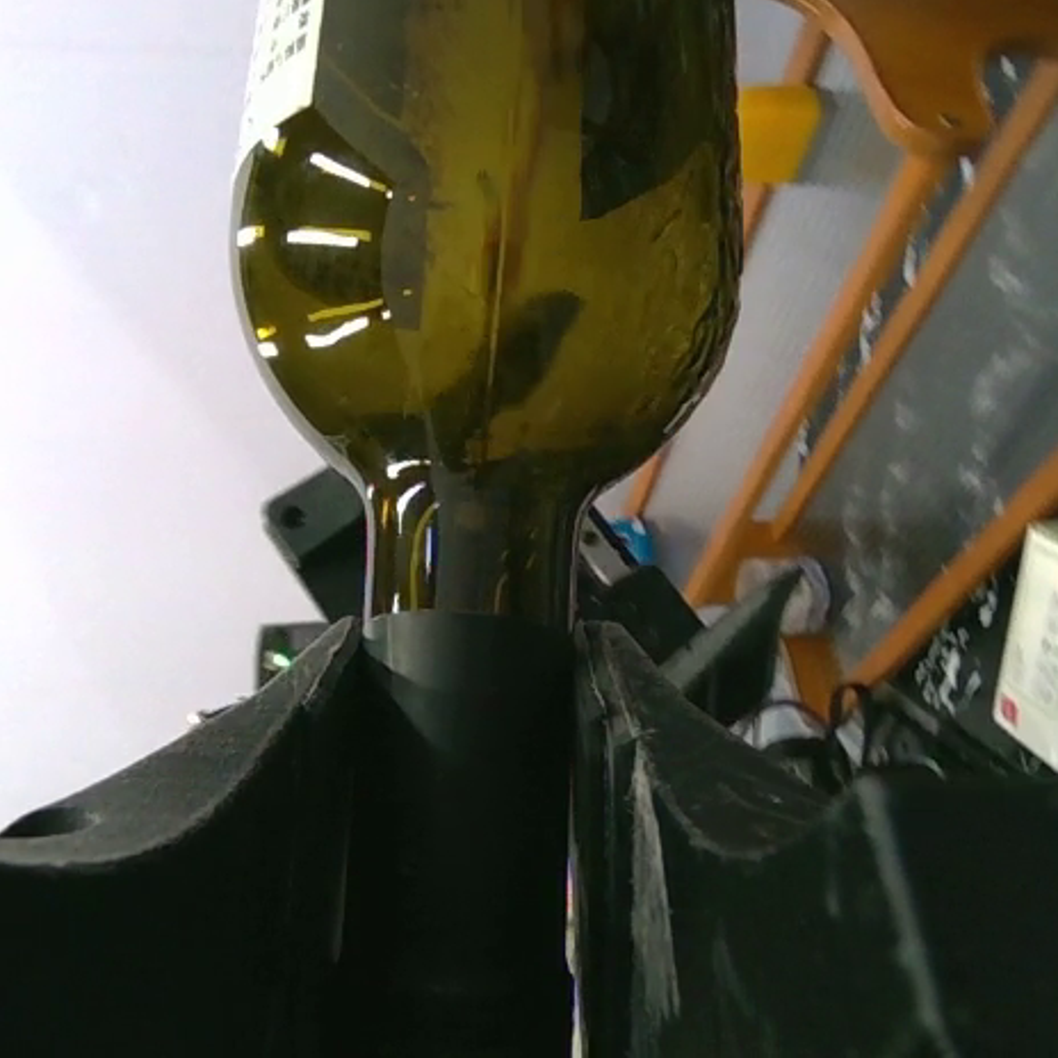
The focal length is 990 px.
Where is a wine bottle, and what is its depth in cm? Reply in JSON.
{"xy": [486, 178], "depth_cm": 11.3}
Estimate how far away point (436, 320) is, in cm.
11.6
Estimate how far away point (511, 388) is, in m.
0.12
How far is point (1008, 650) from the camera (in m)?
0.52
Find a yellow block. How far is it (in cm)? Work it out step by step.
Pixel: (776, 106)
Opposite edges: (780, 85), (780, 181)
Apparent size = 181 − 85 = 96 px
Physical size ≈ 4.2 cm
Distance from the camera = focal length × physical size / apparent size = 990 × 4.2 / 96 = 43.3 cm
